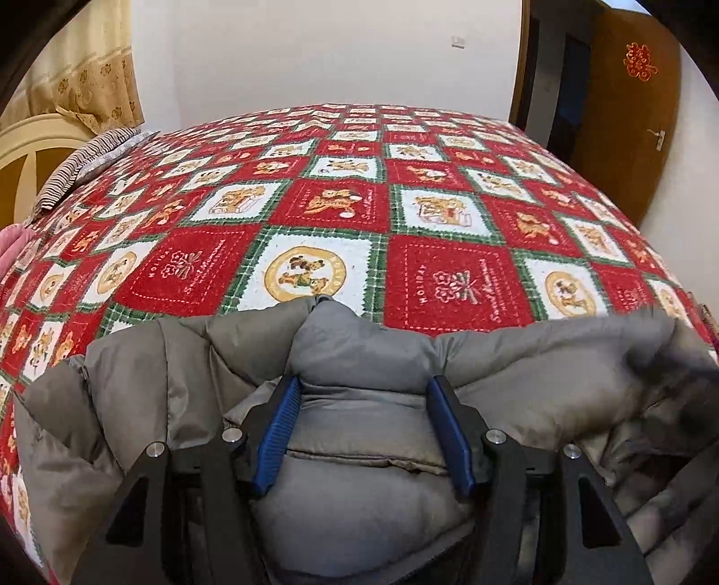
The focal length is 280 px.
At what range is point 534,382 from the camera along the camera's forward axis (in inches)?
3.82

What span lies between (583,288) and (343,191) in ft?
0.73

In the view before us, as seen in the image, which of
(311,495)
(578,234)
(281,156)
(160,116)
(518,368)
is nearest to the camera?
(311,495)

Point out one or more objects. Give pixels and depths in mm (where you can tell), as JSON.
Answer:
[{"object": "grey puffer jacket", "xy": [180, 374], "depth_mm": 95}, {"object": "brown door", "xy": [629, 113]}, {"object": "striped pillow", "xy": [72, 169]}, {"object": "cream headboard", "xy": [27, 149]}]

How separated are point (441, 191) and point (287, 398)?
0.793 feet

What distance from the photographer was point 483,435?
0.07 m

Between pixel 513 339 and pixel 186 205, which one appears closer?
pixel 513 339

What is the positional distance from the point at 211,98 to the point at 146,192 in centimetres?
177.7

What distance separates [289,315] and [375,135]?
0.43 m

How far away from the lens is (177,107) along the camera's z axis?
1.29m

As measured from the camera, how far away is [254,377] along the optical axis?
10.9 centimetres

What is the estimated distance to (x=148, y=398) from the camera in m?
0.08

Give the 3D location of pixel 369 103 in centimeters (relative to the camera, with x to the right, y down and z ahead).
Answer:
(5.3, -132.4, 142.3)

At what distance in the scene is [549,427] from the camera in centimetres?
8.4

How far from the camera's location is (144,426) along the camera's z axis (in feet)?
0.25

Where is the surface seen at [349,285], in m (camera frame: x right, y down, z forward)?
(-0.007, -0.014, 0.158)

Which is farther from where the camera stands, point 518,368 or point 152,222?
point 152,222

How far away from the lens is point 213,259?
6.83 inches
